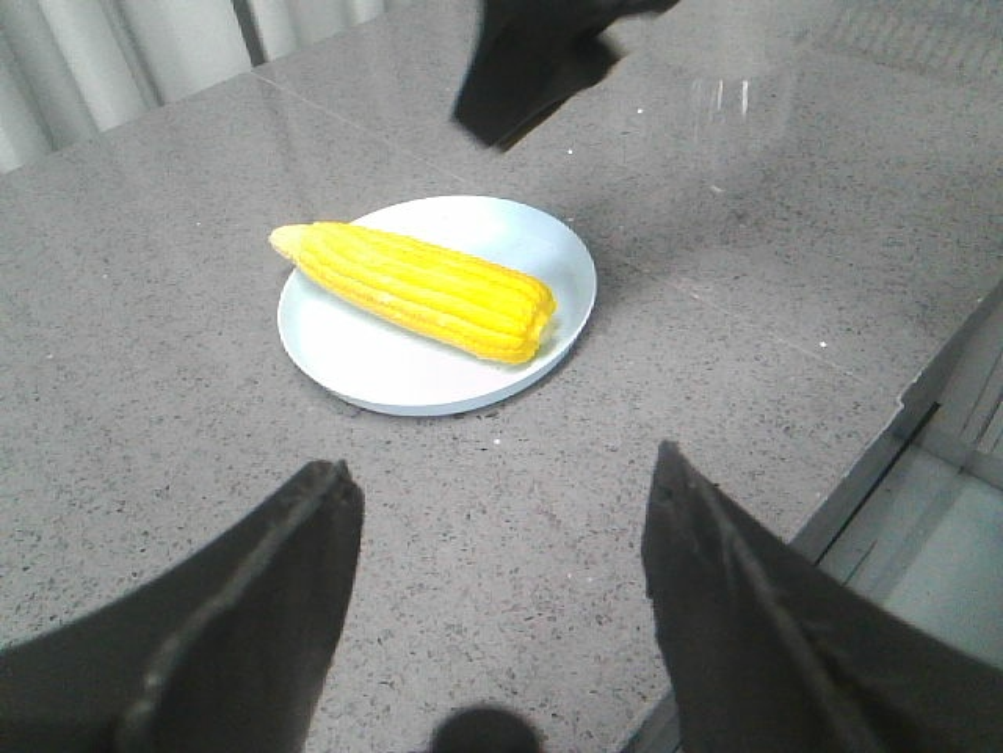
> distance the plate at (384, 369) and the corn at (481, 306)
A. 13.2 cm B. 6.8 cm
B
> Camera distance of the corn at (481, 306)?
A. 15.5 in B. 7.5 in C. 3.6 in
A
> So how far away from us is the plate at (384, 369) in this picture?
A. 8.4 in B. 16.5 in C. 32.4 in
B
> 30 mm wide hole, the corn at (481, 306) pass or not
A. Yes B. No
B
